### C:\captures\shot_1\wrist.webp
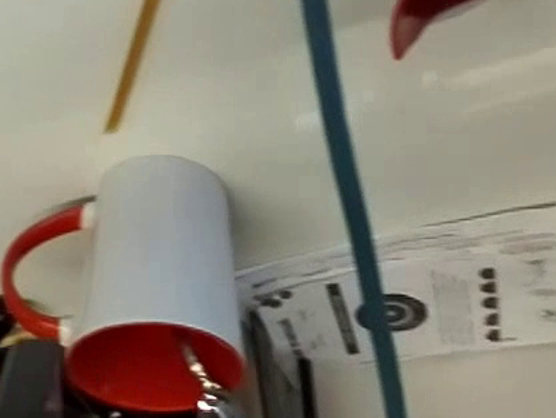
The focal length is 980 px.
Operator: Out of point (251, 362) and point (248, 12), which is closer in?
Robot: point (248, 12)
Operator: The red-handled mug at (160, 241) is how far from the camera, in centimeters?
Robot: 48.8 cm
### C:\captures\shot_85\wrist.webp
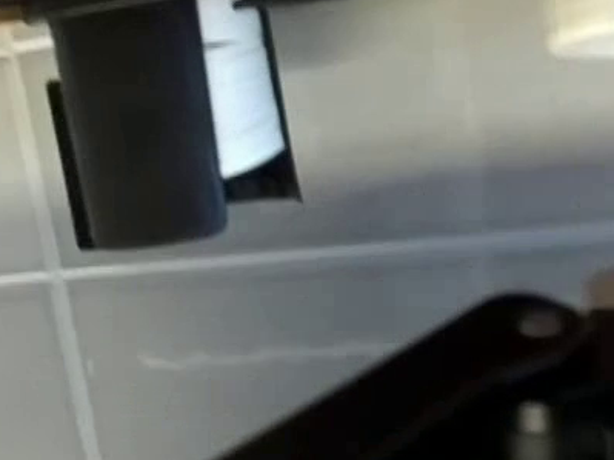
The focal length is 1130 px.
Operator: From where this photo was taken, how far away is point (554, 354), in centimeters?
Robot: 11.5 cm
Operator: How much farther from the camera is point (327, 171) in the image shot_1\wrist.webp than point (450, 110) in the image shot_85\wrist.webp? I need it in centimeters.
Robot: 12.3 cm
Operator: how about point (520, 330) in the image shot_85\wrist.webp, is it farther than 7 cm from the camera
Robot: yes
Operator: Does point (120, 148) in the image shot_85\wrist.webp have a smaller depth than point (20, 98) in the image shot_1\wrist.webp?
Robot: yes
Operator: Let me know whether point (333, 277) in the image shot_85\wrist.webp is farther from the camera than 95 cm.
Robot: no
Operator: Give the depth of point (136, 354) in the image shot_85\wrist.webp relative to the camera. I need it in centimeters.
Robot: 51.2 cm
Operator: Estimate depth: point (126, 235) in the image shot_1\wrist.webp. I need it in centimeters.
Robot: 49.3 cm
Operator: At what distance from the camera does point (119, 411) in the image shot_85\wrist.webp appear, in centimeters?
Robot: 52.4 cm
